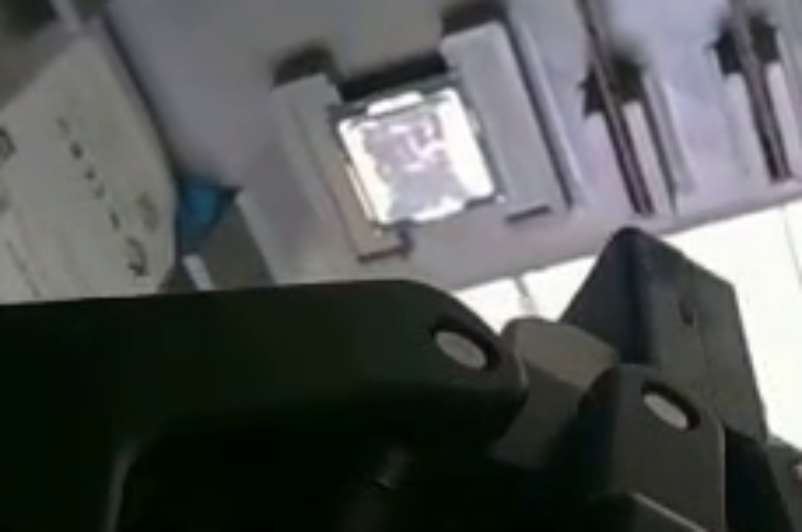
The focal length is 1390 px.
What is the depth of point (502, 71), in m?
0.35
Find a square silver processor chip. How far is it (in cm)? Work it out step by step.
Location: (415, 152)
Edges: (356, 178), (478, 134)
Span in pixels = sqrt((478 - 356)**2 + (178 - 134)**2) = 130 px
Actual span ~ 3.5 cm
Distance from the camera = focal length * actual span / span in pixels = 1390 * 3.5 / 130 = 37.4 cm
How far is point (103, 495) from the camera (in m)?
0.08
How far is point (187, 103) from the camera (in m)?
0.36
